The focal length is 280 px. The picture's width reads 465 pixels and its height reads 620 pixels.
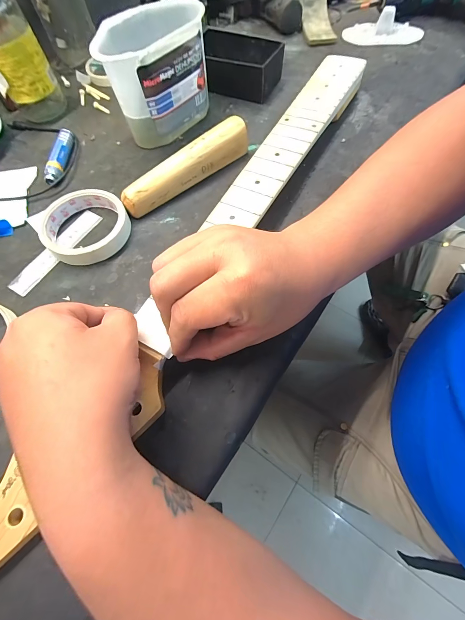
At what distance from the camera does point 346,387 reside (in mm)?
430

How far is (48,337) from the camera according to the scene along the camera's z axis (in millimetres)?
159

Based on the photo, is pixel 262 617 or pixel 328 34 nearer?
pixel 262 617

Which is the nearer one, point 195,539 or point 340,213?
point 195,539

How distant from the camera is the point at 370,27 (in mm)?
478

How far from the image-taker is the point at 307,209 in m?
0.32

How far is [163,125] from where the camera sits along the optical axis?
1.170 ft

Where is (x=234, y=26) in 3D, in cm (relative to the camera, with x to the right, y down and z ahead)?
(0.4, -51.4, 51.4)

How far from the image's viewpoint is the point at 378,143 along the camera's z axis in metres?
0.36

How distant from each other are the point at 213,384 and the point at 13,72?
1.482ft

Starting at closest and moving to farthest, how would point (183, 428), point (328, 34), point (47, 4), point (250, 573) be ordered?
point (250, 573), point (183, 428), point (47, 4), point (328, 34)

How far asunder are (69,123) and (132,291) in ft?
0.99

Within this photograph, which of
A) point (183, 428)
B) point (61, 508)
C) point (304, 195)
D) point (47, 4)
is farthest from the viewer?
point (47, 4)

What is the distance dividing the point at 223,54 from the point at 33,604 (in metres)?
0.65

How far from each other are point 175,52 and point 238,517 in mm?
1001

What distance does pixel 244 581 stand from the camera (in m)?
0.15

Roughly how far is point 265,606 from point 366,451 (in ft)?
0.91

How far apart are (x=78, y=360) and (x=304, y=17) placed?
0.66 m

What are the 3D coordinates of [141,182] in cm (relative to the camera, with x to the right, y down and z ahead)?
(-10.0, -13.9, 30.7)

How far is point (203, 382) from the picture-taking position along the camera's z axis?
0.24 m

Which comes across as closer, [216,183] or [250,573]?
[250,573]

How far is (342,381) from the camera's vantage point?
441 mm

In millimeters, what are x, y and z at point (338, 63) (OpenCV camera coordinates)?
(145, -336, 386)
